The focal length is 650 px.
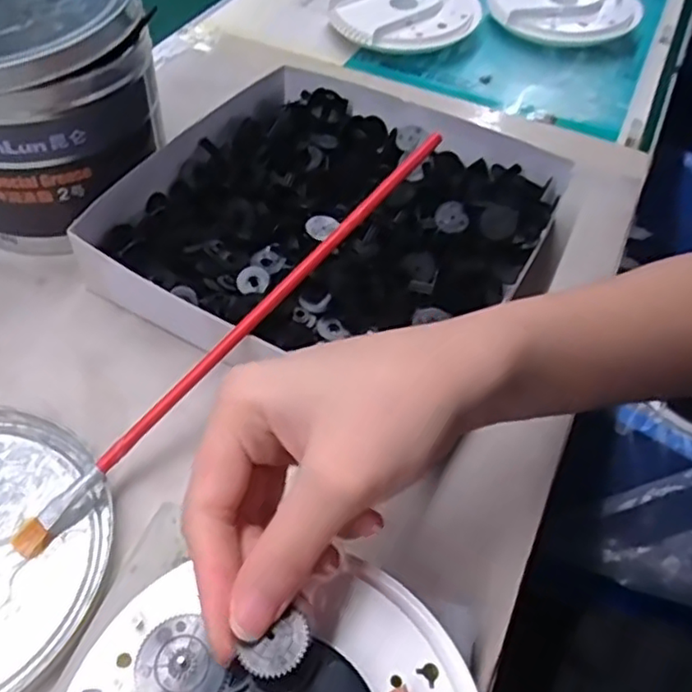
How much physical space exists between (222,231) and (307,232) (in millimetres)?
48

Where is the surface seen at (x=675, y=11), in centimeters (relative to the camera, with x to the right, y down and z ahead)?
(30.2, -30.7, 59.8)

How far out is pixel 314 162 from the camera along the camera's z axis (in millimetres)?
391

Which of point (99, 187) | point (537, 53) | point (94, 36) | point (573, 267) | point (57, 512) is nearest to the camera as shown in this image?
point (57, 512)

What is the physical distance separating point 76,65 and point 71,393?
155mm

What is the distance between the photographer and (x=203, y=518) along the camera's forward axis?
0.612ft

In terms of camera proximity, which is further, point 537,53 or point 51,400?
point 537,53

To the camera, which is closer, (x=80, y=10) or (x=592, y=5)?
(x=80, y=10)

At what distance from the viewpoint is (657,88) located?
525mm

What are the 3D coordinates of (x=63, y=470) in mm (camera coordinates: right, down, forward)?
(-123, 54, 281)

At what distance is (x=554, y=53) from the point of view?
1.771 feet

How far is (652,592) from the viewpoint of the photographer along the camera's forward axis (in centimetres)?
53.5

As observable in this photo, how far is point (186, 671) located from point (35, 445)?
0.473ft

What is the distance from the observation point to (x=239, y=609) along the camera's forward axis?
178 mm

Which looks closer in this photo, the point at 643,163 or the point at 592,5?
the point at 643,163

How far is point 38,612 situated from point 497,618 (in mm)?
177

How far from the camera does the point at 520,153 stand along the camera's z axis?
39.3 cm

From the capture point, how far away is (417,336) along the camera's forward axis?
0.656 ft

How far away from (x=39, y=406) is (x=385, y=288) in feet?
0.592

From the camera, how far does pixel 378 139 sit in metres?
0.423

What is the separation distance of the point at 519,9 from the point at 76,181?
39.0 cm

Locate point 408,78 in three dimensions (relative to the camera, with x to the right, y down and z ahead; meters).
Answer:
(0.048, -0.208, 0.501)

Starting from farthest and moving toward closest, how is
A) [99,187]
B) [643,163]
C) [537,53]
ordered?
[537,53] > [643,163] > [99,187]
